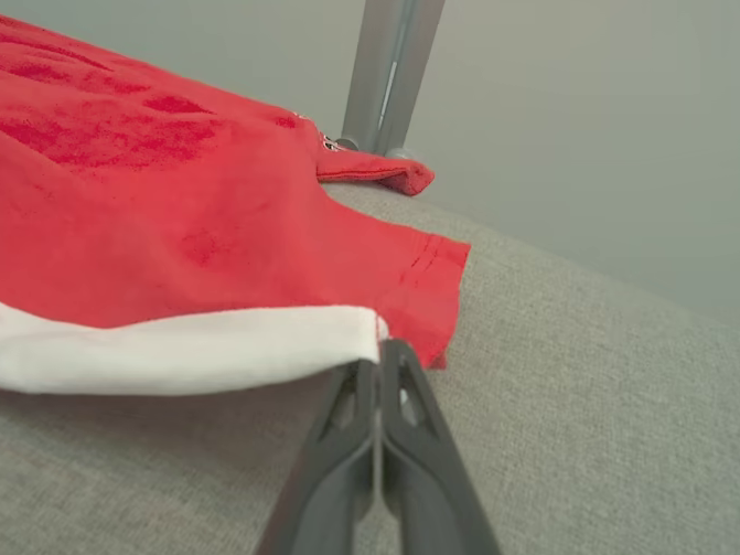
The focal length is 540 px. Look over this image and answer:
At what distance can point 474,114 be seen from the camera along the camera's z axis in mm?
564

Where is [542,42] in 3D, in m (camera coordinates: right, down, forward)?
(0.154, -0.210, 0.502)

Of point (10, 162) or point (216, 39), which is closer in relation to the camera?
point (10, 162)

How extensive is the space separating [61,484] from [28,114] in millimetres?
166

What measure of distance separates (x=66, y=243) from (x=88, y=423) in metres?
0.07

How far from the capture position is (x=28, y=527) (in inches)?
4.94

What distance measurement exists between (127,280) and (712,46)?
0.49 meters

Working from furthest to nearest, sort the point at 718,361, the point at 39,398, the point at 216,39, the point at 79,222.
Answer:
1. the point at 216,39
2. the point at 718,361
3. the point at 79,222
4. the point at 39,398

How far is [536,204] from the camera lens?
0.59 meters

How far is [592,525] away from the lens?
166 mm

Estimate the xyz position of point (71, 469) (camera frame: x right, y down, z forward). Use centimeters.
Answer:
(-8.0, 5.1, 13.9)

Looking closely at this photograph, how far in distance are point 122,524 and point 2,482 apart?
33 mm

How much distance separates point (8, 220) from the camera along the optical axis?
0.611 feet

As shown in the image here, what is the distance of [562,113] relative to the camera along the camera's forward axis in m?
0.53

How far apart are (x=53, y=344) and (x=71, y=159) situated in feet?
0.35

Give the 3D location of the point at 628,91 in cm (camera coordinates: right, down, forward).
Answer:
(22.9, -16.5, 49.5)

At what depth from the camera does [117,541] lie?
0.13 metres

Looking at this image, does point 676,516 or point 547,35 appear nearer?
point 676,516

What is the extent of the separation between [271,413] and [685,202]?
502mm

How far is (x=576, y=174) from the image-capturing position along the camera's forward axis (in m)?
0.55

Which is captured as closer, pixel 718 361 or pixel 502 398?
pixel 502 398

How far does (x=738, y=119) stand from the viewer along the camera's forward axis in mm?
473

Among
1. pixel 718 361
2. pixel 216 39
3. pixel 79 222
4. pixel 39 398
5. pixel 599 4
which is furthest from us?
pixel 216 39
